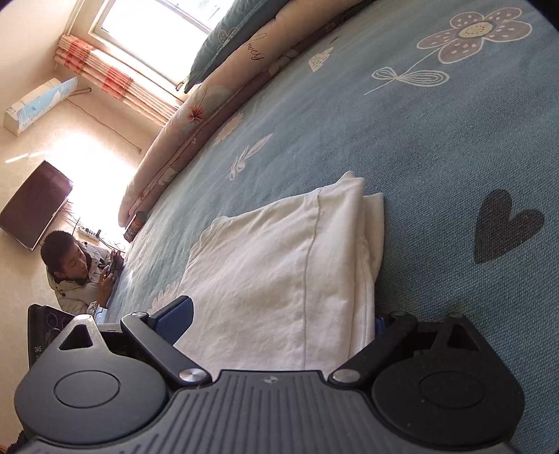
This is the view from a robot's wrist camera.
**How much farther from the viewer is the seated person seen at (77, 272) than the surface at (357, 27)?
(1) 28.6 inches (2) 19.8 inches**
2

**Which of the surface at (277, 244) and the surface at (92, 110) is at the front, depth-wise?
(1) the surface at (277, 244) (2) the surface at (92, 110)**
1

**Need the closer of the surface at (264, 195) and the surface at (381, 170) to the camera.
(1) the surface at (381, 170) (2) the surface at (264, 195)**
1

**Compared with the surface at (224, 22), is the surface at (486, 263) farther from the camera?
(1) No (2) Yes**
1

